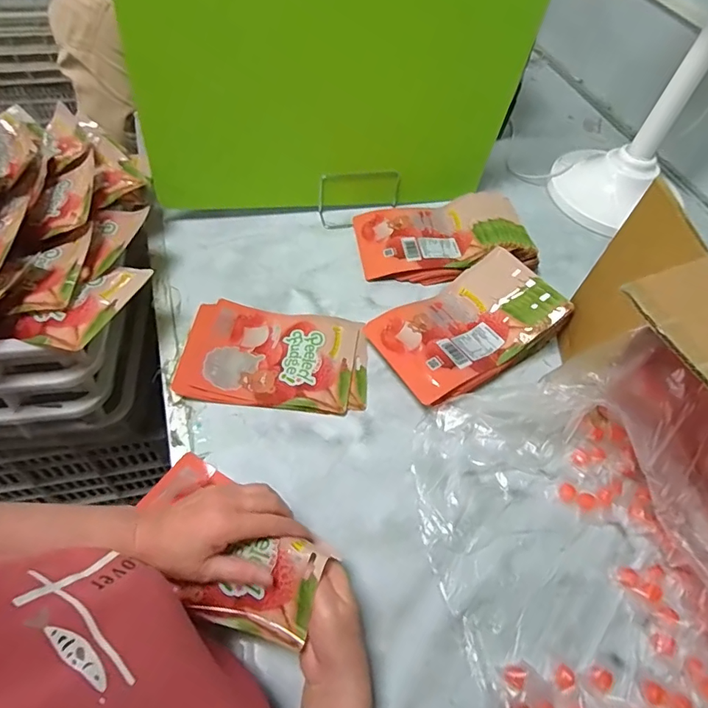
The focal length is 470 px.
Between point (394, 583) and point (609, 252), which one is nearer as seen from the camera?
point (394, 583)

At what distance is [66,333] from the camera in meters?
0.54

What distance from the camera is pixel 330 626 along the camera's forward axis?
0.41 m

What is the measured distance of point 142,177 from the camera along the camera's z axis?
2.377 feet

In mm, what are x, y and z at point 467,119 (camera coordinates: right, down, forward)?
(197, -407, 817)

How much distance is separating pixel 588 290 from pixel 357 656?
21.64 inches

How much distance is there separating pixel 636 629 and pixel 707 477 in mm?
188

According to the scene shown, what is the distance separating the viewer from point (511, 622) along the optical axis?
51.6 cm

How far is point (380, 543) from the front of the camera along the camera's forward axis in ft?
1.81

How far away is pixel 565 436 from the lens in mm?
632

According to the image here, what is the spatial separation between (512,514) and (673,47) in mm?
1124

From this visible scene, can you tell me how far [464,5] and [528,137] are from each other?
20.26 inches

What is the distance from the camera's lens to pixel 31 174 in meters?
0.70

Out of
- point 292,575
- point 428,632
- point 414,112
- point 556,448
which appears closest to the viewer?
point 292,575

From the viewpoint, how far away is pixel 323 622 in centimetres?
41.0

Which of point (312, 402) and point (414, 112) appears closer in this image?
point (312, 402)

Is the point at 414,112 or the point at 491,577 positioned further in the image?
the point at 414,112

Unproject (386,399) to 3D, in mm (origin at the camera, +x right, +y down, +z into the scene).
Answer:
(46, 64, 662)

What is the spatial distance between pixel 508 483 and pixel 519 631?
0.554 feet

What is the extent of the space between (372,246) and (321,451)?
383mm

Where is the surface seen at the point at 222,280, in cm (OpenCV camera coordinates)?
(-21.3, -11.9, 76.1)

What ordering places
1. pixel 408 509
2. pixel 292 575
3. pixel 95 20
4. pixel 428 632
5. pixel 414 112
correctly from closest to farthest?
1. pixel 292 575
2. pixel 428 632
3. pixel 408 509
4. pixel 414 112
5. pixel 95 20

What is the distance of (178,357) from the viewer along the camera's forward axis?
26.42 inches
